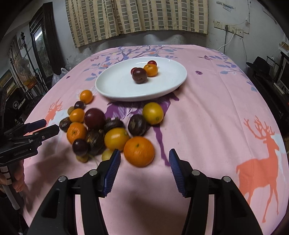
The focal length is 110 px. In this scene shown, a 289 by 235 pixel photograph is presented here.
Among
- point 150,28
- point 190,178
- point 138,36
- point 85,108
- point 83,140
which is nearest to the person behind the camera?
point 190,178

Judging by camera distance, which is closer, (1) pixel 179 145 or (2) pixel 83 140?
(2) pixel 83 140

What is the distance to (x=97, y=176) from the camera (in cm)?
7.0

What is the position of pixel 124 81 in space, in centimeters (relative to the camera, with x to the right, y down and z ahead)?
(-5.9, -12.0, 30.7)

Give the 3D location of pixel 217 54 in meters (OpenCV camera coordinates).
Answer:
(0.399, -0.381, 0.432)

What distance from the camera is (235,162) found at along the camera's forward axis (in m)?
0.125

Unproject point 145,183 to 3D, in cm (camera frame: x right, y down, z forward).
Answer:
(0.0, 8.3, 13.9)

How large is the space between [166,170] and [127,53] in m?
0.559

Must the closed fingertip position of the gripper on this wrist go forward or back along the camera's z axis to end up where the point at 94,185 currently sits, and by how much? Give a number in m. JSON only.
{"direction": "back", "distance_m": 0.067}

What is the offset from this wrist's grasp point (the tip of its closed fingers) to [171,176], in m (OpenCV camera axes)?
(0.036, 0.037, 0.011)

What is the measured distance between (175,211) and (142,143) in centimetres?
10.5

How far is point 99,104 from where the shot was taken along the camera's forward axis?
257 millimetres

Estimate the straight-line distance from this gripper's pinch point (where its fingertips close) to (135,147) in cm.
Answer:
2.0

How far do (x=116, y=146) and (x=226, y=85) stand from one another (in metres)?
0.331

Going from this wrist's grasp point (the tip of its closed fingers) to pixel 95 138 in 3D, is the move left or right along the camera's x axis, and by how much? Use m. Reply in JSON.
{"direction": "left", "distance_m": 0.079}

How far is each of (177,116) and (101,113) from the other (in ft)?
0.450

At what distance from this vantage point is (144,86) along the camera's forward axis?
0.910 feet

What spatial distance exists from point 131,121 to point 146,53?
43.3 cm

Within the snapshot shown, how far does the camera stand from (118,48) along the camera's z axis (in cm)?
62.0

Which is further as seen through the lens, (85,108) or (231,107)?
(85,108)

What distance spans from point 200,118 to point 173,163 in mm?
129

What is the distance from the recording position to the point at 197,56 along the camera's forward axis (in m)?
0.415

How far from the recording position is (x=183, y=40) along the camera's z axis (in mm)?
792

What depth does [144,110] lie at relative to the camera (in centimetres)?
18.9

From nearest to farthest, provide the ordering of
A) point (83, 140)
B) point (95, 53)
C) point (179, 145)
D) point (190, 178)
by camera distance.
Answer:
point (190, 178)
point (83, 140)
point (179, 145)
point (95, 53)

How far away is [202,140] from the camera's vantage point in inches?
6.47

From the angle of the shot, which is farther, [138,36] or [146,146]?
[138,36]
